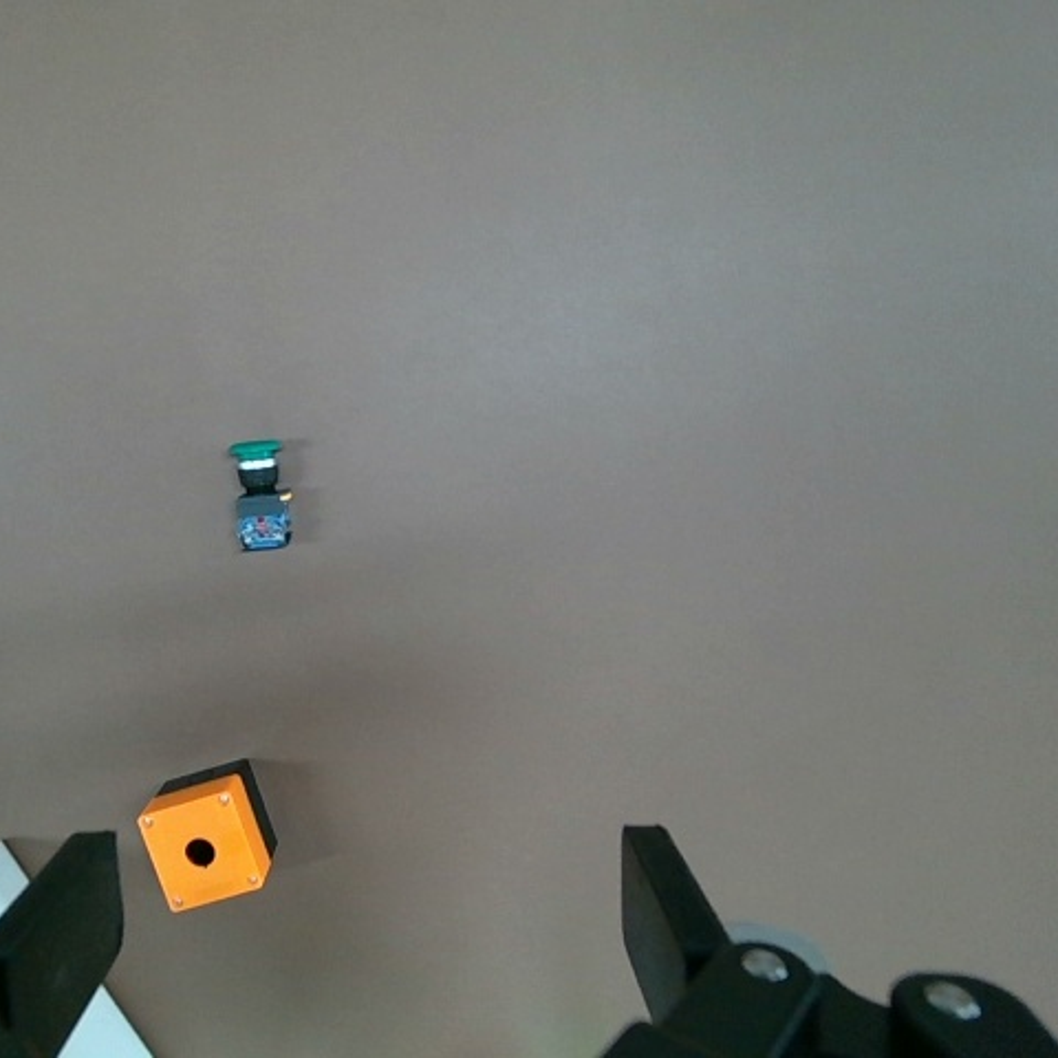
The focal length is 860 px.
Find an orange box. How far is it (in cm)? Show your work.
Position in the image: (210, 838)
Edge pixels: (188, 777), (229, 896)
Size in pixels = √((229 - 188)² + (896 - 777)²) = 126 px
Physical size ≈ 9.3 cm
Depth = focal length · physical size / size in pixels = 860 · 9.3 / 126 = 63.5 cm
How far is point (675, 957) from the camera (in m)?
0.116
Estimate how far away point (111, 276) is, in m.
0.624
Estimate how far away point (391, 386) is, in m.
0.631
